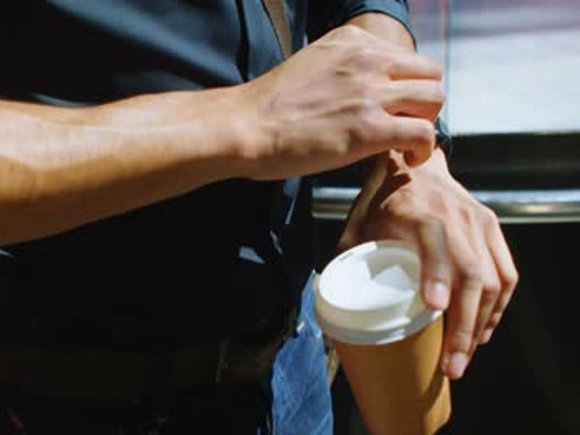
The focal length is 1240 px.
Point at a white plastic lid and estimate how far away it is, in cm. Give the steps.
Position in the image: (373, 295)
Edge pixels: (315, 310), (417, 282)
Apparent size = sqrt((417 - 315)**2 + (310 - 282)**2) = 106 px
Actual size ~ 8.4 cm
Depth = focal length * actual size / apparent size = 1240 * 8.4 / 106 = 98.3 cm
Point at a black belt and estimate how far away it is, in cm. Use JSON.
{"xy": [124, 369], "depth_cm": 109.4}
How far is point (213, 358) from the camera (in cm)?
113.0
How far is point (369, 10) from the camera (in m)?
1.19
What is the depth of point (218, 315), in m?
1.11
